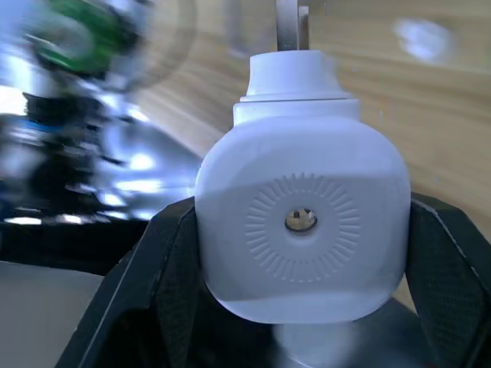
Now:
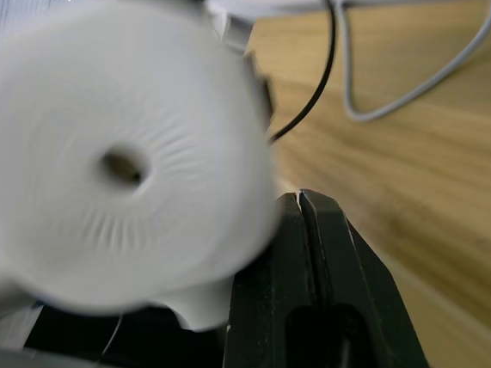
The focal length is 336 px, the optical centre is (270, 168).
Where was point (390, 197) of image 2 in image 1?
hidden
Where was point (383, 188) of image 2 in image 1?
hidden
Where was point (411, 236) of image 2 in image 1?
hidden
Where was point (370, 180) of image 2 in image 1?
hidden
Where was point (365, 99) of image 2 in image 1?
[254, 43]
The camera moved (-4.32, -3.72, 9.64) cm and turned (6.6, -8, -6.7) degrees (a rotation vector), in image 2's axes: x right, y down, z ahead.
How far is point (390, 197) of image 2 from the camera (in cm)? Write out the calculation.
In image 1: hidden, so can't triangulate
Depth ≈ 30.5 cm
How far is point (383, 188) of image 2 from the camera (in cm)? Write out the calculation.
In image 1: hidden, so can't triangulate
Depth ≈ 31.5 cm
